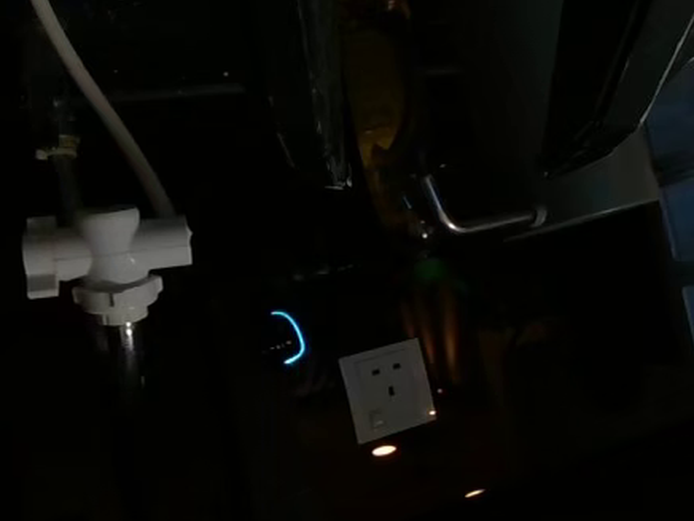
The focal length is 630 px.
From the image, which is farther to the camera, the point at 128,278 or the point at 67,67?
the point at 67,67

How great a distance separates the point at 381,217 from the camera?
0.551 m

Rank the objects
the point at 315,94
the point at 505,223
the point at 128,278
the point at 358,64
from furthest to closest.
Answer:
the point at 358,64, the point at 505,223, the point at 128,278, the point at 315,94

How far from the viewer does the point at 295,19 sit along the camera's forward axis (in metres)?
0.070

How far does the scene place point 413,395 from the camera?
59.6cm

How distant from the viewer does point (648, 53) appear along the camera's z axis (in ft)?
0.226

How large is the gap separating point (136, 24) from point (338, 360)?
33.6 centimetres

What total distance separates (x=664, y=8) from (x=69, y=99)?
46.9 centimetres

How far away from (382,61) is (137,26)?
21.0cm

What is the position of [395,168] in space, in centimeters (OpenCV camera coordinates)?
(4.4, -8.3, 56.5)

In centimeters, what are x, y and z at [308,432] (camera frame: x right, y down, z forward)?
(-3.4, 15.4, 56.7)

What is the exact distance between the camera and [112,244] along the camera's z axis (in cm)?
32.8

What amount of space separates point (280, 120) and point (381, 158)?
483mm

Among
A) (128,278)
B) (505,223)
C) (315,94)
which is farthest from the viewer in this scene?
(505,223)

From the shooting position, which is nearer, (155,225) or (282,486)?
(155,225)

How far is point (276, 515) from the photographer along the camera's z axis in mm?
551

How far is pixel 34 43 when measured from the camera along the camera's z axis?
44.3cm

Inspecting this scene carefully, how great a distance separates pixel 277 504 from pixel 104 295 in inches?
11.95

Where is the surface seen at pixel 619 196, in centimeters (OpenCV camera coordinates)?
(19.2, -4.5, 42.9)

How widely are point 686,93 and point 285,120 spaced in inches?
23.39

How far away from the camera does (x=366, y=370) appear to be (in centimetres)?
58.7

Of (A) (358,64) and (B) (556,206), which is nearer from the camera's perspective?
(B) (556,206)

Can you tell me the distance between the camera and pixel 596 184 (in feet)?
1.403
